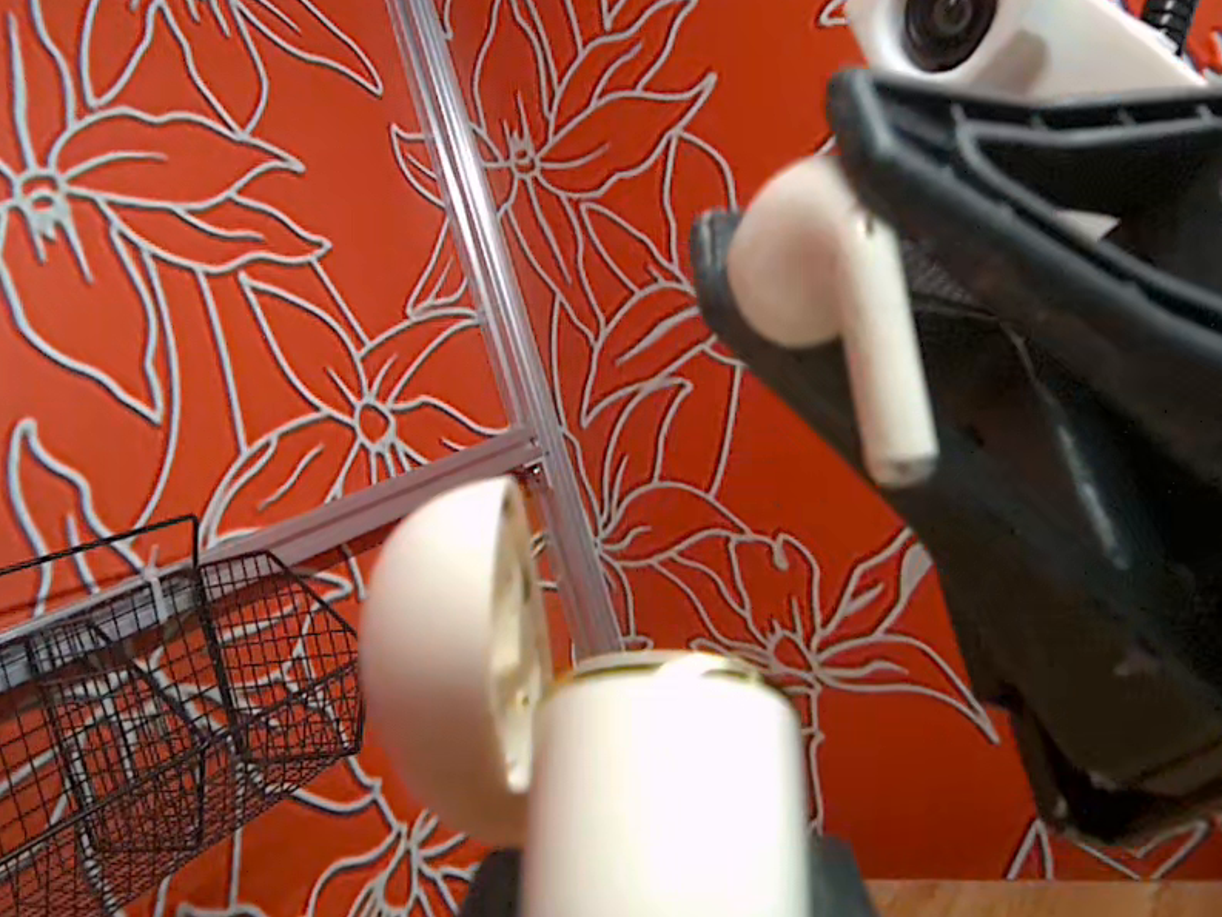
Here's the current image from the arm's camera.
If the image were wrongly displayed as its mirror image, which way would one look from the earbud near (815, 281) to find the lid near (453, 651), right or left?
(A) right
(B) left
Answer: (A) right
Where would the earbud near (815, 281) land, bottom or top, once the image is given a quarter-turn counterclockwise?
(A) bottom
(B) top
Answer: (B) top
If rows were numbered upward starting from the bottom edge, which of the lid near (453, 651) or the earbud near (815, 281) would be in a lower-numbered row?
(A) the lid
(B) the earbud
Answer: (A) the lid
